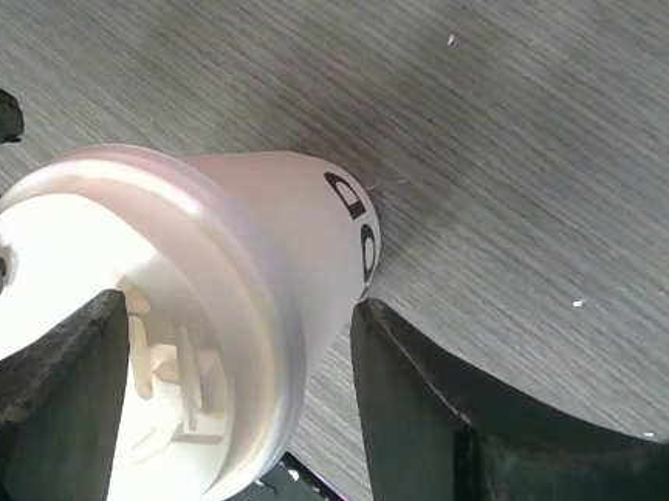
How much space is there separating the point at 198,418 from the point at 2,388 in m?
0.057

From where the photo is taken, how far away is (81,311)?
127 millimetres

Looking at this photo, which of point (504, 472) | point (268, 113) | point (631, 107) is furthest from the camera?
point (268, 113)

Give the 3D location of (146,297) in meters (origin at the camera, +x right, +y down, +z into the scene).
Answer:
(-0.039, 0.010, 0.136)

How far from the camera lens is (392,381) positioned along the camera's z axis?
11.0 centimetres

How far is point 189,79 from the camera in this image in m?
0.253

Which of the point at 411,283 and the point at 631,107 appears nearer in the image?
the point at 631,107

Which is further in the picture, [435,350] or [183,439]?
[183,439]

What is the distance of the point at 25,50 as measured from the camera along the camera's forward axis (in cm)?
27.6

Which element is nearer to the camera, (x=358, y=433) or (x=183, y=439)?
(x=183, y=439)

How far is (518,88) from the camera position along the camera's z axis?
0.217 m

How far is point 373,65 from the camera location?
0.751 feet

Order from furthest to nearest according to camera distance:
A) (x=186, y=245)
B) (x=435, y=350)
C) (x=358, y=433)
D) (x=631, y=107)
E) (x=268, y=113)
1. (x=358, y=433)
2. (x=268, y=113)
3. (x=631, y=107)
4. (x=186, y=245)
5. (x=435, y=350)

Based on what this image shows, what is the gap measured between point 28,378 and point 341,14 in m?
0.174

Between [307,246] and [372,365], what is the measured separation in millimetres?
49

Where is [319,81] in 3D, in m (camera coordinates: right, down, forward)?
(-0.006, -0.060, 0.237)

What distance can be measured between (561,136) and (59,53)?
200 mm

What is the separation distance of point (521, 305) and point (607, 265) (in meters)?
0.030

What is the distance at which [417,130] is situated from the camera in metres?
0.230

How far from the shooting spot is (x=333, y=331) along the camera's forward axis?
7.30 inches

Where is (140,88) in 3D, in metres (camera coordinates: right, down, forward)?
(-0.079, -0.065, 0.262)

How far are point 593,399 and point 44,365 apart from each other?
19.4 centimetres

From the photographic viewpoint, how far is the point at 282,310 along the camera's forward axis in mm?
139
